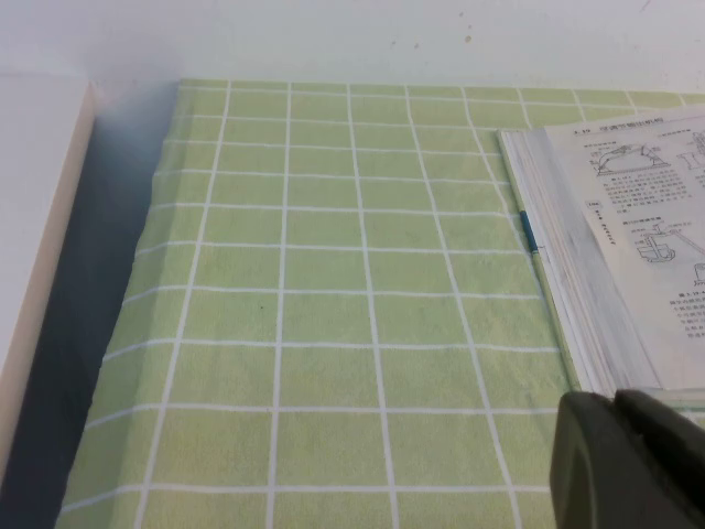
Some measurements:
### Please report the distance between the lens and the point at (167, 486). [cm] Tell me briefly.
The point at (167, 486) is at a depth of 27.9 cm.

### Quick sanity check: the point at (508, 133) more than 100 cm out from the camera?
no

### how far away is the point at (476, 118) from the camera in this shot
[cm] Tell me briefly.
The distance from the camera to the point at (476, 118) is 55.2 cm.

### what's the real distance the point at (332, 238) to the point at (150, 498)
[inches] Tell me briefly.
The point at (332, 238) and the point at (150, 498) sit about 7.7 in from each other.

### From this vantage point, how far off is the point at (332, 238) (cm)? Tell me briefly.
From where the picture was taken, the point at (332, 238) is about 41.6 cm away.

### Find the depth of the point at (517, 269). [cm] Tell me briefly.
The estimated depth of the point at (517, 269) from the camera is 40.1 cm.

